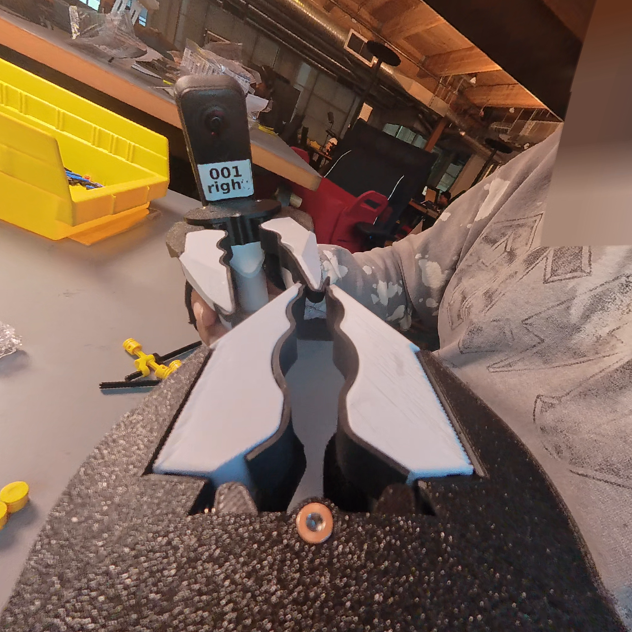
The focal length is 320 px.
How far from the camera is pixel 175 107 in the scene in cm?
54.3

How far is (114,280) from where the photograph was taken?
0.316 meters

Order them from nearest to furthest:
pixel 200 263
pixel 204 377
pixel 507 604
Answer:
pixel 507 604 → pixel 204 377 → pixel 200 263

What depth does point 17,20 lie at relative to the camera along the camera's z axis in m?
0.530

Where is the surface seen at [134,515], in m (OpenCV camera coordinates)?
(-0.032, 0.036, 0.056)

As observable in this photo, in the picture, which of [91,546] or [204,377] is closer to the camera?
[91,546]

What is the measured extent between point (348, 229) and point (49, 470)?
3.466 feet

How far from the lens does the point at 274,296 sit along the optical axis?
259 millimetres

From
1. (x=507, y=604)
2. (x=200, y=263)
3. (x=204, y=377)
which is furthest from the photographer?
(x=200, y=263)

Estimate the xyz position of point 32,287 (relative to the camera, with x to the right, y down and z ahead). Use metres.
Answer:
(-0.232, -0.023, 0.264)

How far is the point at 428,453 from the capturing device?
0.066 metres

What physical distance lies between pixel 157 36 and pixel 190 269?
1615 millimetres

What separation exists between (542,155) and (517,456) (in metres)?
0.353

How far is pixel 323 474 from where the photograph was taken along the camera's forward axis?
234 millimetres

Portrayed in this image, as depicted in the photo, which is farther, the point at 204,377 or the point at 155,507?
the point at 204,377

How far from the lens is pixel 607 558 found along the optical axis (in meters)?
0.155

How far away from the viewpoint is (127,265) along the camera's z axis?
348mm

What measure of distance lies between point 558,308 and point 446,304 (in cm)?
11.7

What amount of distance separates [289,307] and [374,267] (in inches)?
11.89

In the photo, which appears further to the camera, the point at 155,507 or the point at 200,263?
the point at 200,263

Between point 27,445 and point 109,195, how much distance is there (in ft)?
0.893

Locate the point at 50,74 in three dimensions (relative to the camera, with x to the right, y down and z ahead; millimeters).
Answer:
(-418, -379, 512)

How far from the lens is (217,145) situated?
0.761ft
